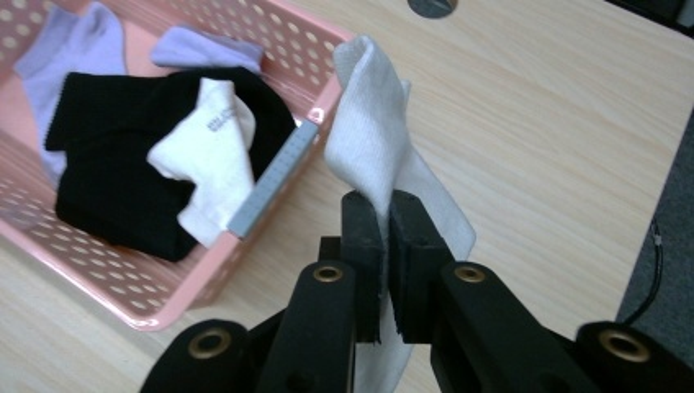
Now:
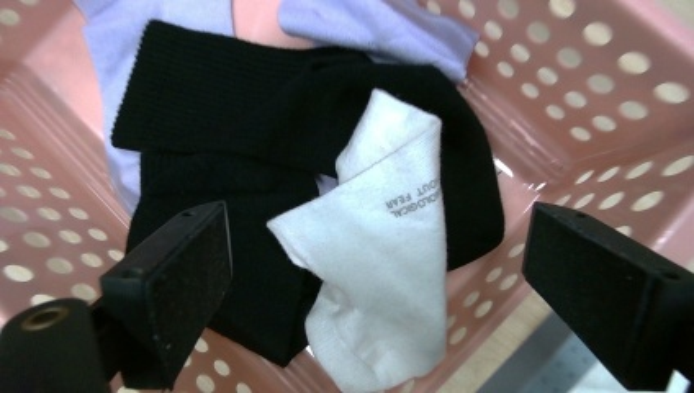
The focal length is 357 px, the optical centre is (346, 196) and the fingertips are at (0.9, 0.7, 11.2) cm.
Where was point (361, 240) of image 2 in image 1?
[196, 147]
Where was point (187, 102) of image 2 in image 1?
[96, 113]
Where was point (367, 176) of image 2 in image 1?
[195, 113]
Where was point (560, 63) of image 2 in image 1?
[295, 48]
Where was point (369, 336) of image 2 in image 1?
[210, 202]
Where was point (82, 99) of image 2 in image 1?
[21, 128]
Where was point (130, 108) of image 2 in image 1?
[57, 124]
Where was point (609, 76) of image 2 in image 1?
[311, 47]
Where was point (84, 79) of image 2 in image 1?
[22, 117]
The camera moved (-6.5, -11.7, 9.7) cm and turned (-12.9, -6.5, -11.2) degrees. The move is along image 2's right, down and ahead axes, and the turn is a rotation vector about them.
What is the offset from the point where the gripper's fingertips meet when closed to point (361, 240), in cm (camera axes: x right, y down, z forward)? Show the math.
Same point in image 1: (196, 147)
Lens distortion: small
With the camera's turn undone = (196, 147) rotated by (12.9, 6.5, 11.2) degrees = (254, 39)
Parallax in y = 39 - 240 = -201 px
Pixels from centre = 39 - 196 = -157 px
Depth = (focal length * move down - pixels from centre * move ahead) / parallax = (357 * (-11.7) - (-157) * 9.7) / (-201) = (-4176.9 - (-1522.9)) / (-201) = -2654 / (-201) = 13.2 cm
Right of the camera = (x - centre x) * depth / focal length = (361 - 346) * 13.2 / 357 = 0.6 cm
Down from the camera = (y - centre y) * depth / focal length = (240 - 196) * 13.2 / 357 = 1.6 cm
From the fingertips = (right, down, depth) - fingertips = (0.6, 1.6, 13.2) - (0.9, 0.7, 11.2) = (-0.3, 0.9, 2.0) cm
Is that point where the fingertips would close? no
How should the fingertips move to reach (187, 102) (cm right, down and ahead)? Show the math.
Same point in image 1: (96, 113)
Lens distortion: small
With the camera's turn undone = (96, 113) rotated by (12.9, 6.5, 11.2) degrees = (161, -14)
Parallax in y = -14 - 102 = -116 px
Pixels from centre = -14 - 196 = -210 px
Depth = (focal length * move down - pixels from centre * move ahead) / parallax = (357 * (-11.7) - (-210) * 9.7) / (-116) = (-4176.9 - (-2037)) / (-116) = -2139.9 / (-116) = 18.4 cm
Right of the camera = (x - centre x) * depth / focal length = (187 - 346) * 18.4 / 357 = -8.2 cm
Down from the camera = (y - centre y) * depth / focal length = (102 - 196) * 18.4 / 357 = -4.8 cm
From the fingertips = (right, down, depth) - fingertips = (-8.2, -4.8, 18.4) - (0.9, 0.7, 11.2) = (-9.1, -5.5, 7.2) cm
Is that point where the fingertips would close? no
